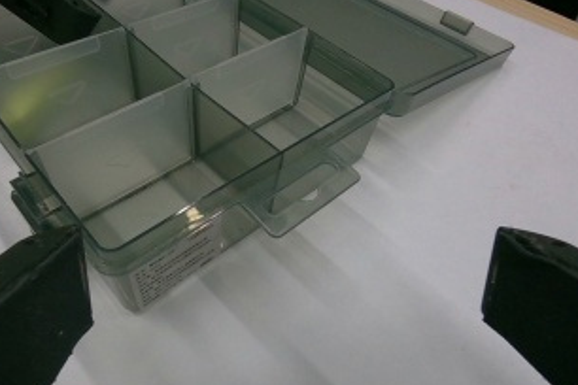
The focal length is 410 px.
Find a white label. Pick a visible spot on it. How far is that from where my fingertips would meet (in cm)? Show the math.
Where the fingertips would meet: pixel (283, 238), depth ≈ 11.2 cm
White label: pixel (167, 270), depth ≈ 13.3 cm
Ahead = object depth - fingertip depth = 13.3 - 11.2 = 2.1 cm
Right of the fingertips ≈ -3.6 cm
Down from the fingertips ≈ 1.2 cm
Total distance = √(ahead² + right² + down²) = √(2.1² + (-3.6)² + 1.2²) = 4.3 cm
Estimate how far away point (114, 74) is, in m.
0.186
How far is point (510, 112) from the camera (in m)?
0.227
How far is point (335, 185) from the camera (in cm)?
13.8
